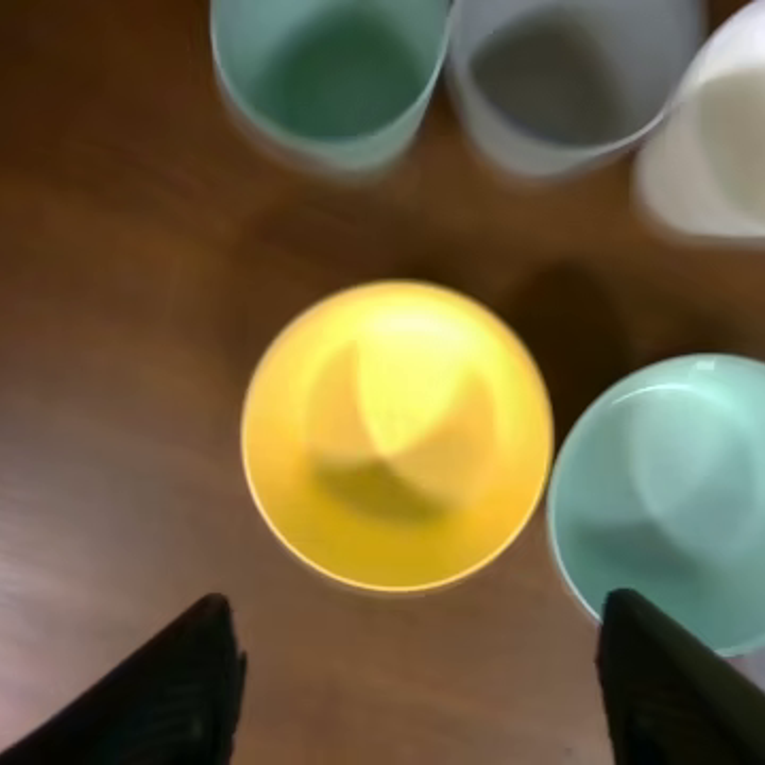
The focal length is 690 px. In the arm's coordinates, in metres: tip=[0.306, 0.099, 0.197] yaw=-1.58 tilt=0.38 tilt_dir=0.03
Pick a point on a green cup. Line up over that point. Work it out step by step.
Green cup: at (328, 62)
Where the gripper would land: (432, 426)
Offset right in the image ≈ -0.043 m
Offset up in the image ≈ 0.151 m
Image right, in the arm's axes = (cos(yaw), sin(yaw)) = (cos(-1.58), sin(-1.58)) = (-0.009, -1.000)
Image up, in the arm's axes = (-sin(yaw), cos(yaw)) = (1.000, -0.009)
Move = offset right × image right + offset up × image up = -0.043 × (-0.009, -1.000) + 0.151 × (1.000, -0.009) = (0.151, 0.042) m
Goal = tip + move = (0.306, 0.099) + (0.151, 0.042) = (0.457, 0.141) m
Distance to move = √(0.151² + 0.042²) = 0.157 m
Already lined up (within 0.02 m)? 0.157 ≥ 0.02, so no
